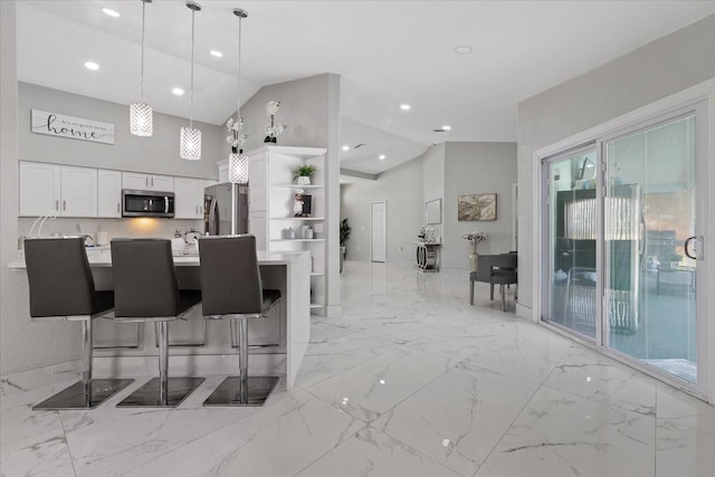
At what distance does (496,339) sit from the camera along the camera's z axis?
3.54m

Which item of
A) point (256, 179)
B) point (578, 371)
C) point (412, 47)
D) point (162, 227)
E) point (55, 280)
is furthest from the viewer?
point (162, 227)

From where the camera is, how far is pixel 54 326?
8.32 ft

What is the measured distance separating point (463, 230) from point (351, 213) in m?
5.46

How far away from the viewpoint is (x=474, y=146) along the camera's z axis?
8.48 m

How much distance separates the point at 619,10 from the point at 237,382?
13.0 feet

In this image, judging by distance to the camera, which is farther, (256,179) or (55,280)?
(256,179)

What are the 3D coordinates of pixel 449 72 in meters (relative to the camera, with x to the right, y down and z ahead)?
(1.11, -2.00, 4.14)

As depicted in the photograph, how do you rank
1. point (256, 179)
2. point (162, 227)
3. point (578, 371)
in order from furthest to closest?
point (162, 227) → point (256, 179) → point (578, 371)

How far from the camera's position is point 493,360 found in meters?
2.96

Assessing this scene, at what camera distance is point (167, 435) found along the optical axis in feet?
6.11

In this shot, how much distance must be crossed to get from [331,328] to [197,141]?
2.34 m

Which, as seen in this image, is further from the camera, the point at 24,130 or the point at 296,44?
the point at 24,130

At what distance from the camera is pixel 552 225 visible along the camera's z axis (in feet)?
13.2

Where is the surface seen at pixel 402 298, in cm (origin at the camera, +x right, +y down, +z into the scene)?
(74, 98, 561)

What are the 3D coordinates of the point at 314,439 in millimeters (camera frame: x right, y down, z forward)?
(-228, 1067, 1825)

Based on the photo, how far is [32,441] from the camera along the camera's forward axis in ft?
5.89

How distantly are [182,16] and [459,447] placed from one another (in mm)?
4188

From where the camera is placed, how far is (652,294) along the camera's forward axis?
2789mm

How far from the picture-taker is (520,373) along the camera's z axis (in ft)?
8.83

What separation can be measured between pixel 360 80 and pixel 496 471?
436 centimetres

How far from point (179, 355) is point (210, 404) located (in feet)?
2.17

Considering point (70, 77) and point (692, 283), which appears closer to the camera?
point (692, 283)
